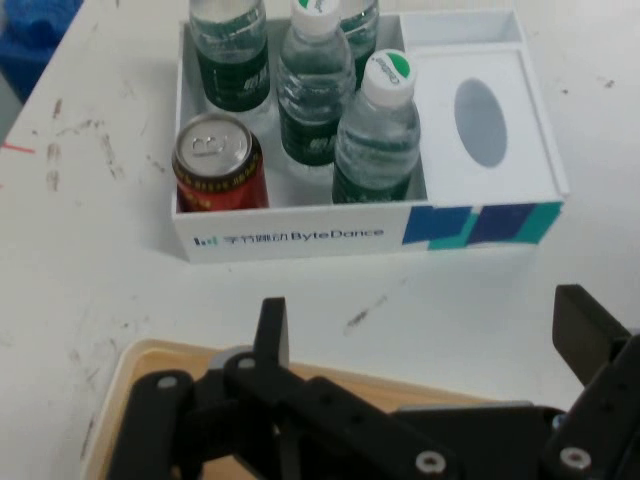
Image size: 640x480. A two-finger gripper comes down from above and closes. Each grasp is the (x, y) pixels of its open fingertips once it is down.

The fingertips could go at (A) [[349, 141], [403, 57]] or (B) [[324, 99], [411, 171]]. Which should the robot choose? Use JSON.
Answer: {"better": "A", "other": "slips"}

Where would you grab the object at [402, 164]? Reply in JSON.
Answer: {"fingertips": [[335, 75], [424, 141]]}

